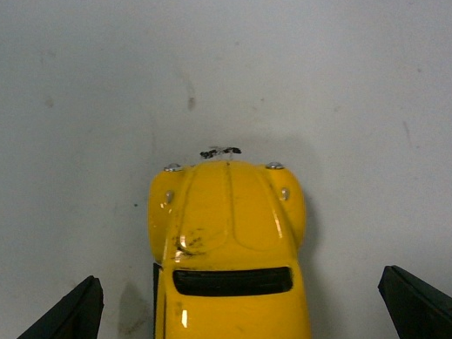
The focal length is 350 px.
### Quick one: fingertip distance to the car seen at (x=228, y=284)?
about 15 millimetres

